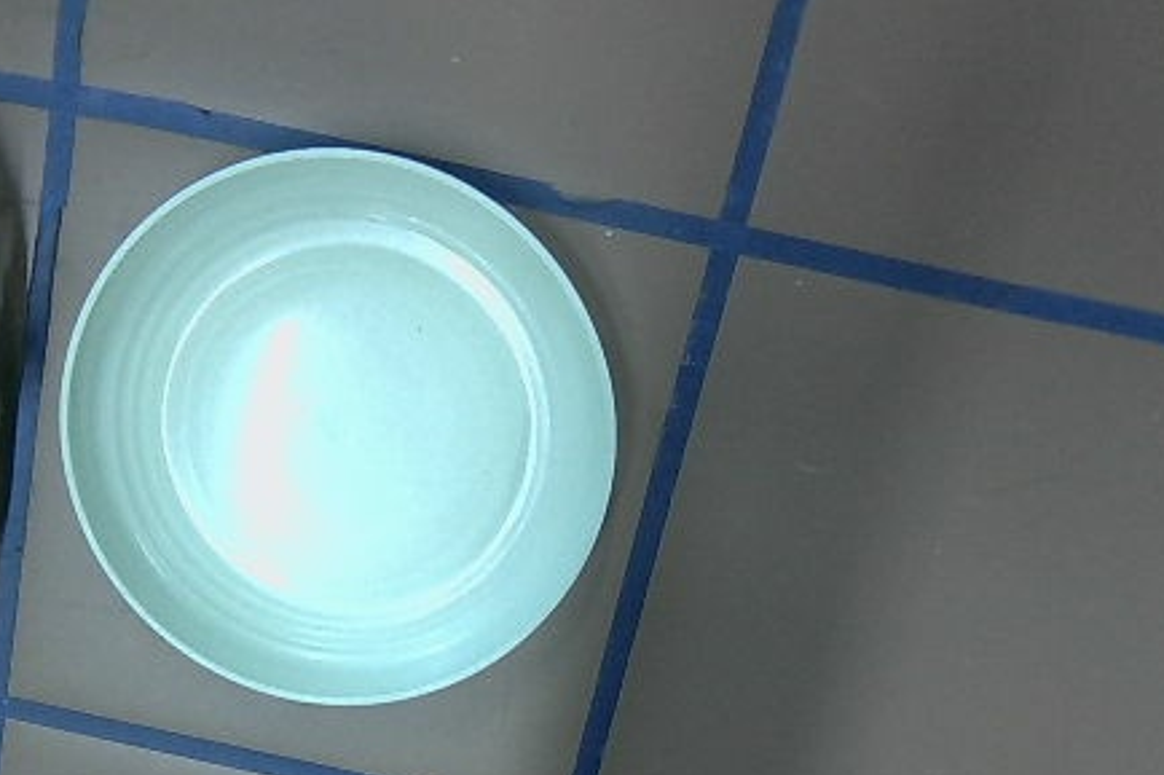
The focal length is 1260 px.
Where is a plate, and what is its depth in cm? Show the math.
Position in the image: (336, 395)
Edge pixels: (336, 148), (336, 703)
Size in the image = 703 − 148 = 555 px
Real size ≈ 19.7 cm
Distance = focal length × real size / size in the image = 1260 × 19.7 / 555 = 44.7 cm
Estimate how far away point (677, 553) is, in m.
0.47
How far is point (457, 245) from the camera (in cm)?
43.3
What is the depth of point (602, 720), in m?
0.49
